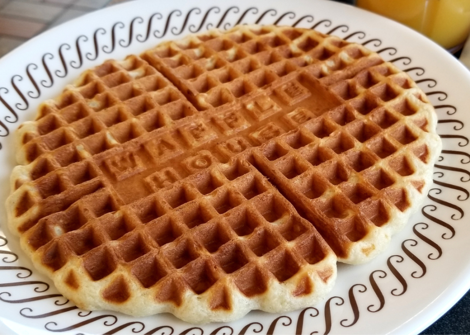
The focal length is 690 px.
the waffle located at [221, 173] range from camera: 28.3 centimetres
camera proximity pixel [223, 283] vs pixel [8, 92]: Pixel [223, 283]
distance pixel [223, 283] to the waffle located at [221, 173]: 5.3 centimetres
camera-to-pixel [432, 288] distance: 25.0 centimetres
